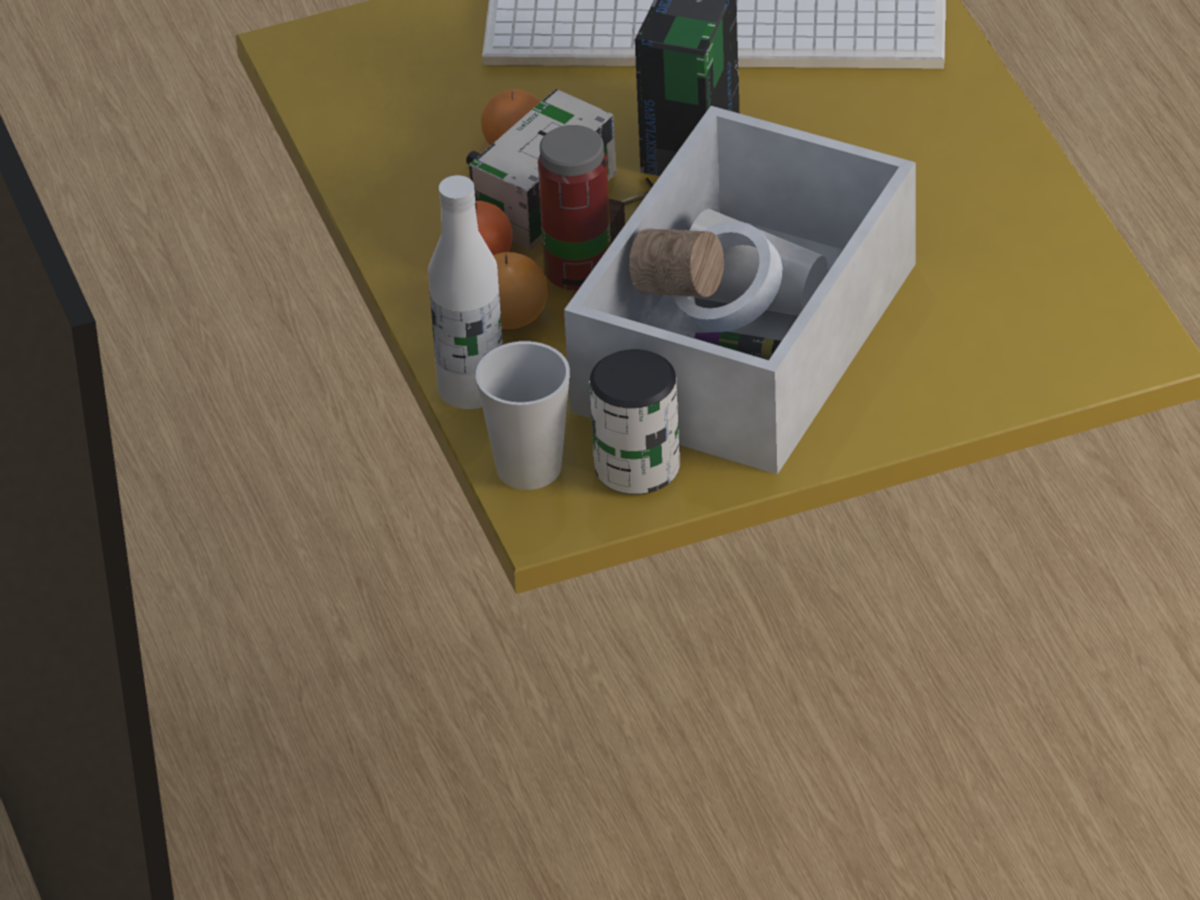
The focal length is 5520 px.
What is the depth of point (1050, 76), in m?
6.493
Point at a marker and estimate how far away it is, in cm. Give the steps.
Pixel: (740, 342)
Edges: (687, 334), (775, 348)
Size in pixels = √((775 − 687)² + (348 − 334)²) = 89 px
Actual size ≈ 8.1 cm
Depth = focal length × actual size ÷ size in pixels = 5520 × 8.1 ÷ 89 = 502.4 cm
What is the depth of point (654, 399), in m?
4.702
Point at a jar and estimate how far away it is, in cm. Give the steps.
Pixel: (573, 204)
Edges: (570, 125), (578, 289)
Size in pixels = √((578 − 570)² + (289 − 125)²) = 164 px
Actual size ≈ 15.5 cm
Depth = focal length × actual size ÷ size in pixels = 5520 × 15.5 ÷ 164 = 521.7 cm
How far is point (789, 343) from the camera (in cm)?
472.9
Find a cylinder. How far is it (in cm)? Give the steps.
Pixel: (676, 262)
Edges: (629, 260), (723, 265)
Size in pixels = √((723 − 629)² + (265 − 260)²) = 94 px
Actual size ≈ 8.3 cm
Depth = focal length × actual size ÷ size in pixels = 5520 × 8.3 ÷ 94 = 487.4 cm
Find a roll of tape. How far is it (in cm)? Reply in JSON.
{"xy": [755, 293], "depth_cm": 481.4}
